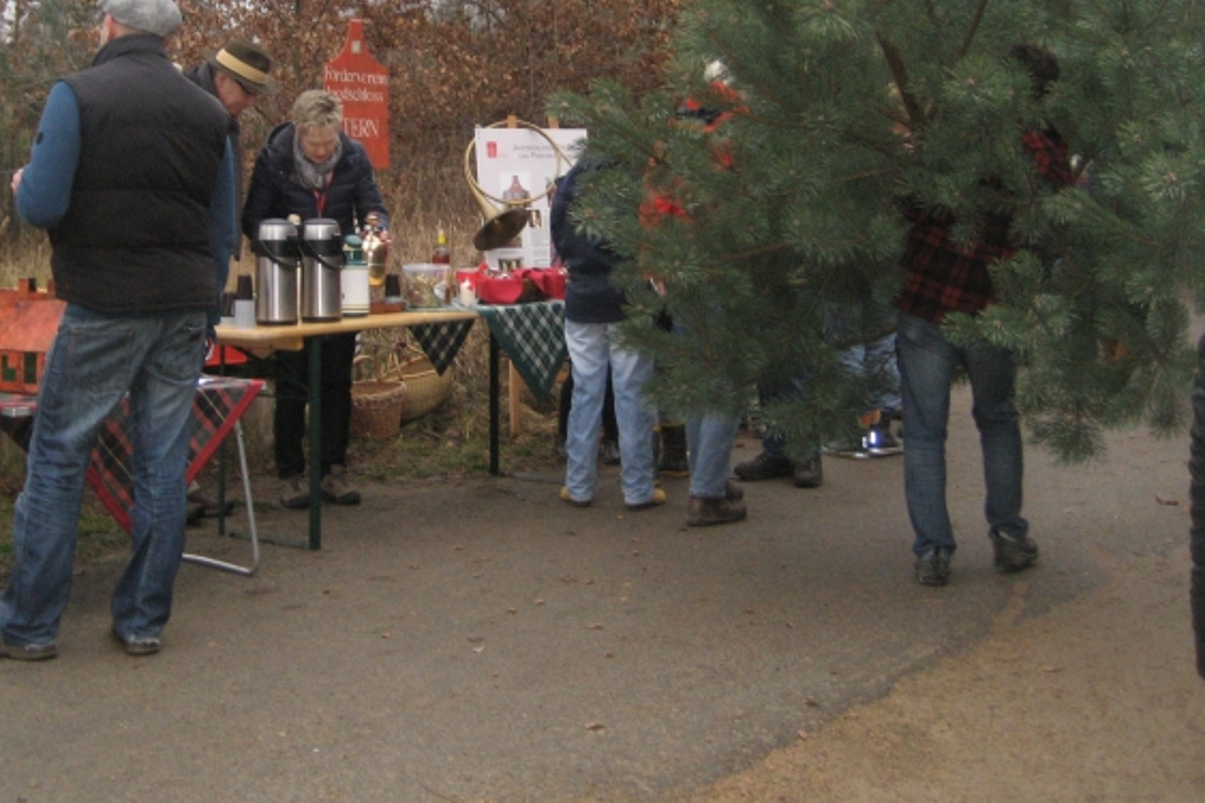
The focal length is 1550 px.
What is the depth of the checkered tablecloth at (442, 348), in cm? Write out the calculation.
Edge pixels: (409, 329), (471, 329)
True size ≈ 30.2 cm
Size in pixels = 471 − 409 = 62 px
Distance = focal length × true size / size in pixels = 1550 × 30.2 / 62 = 755.0 cm
